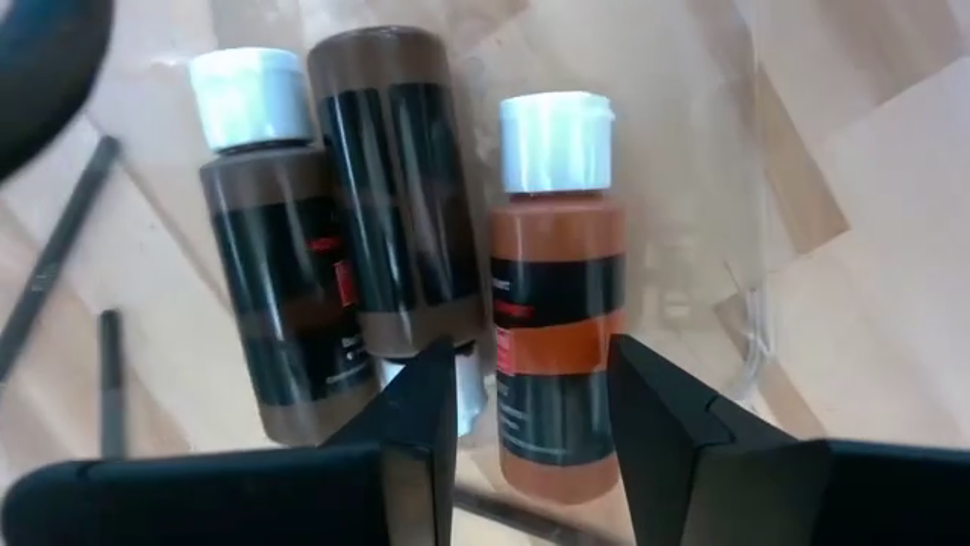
Question: To drag a cursor across this photo from the small brown bottle at <267, 182> to the orange-brown bottle at <556, 226>, which way would you move the mouse, left or right? Format: JSON
Answer: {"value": "right"}

Question: Seen from the camera, does reaching the white cap at <556, 123> from its right put the hand between the small brown bottle at <267, 182> and the white cap at <556, 123>? Format: JSON
Answer: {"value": "no"}

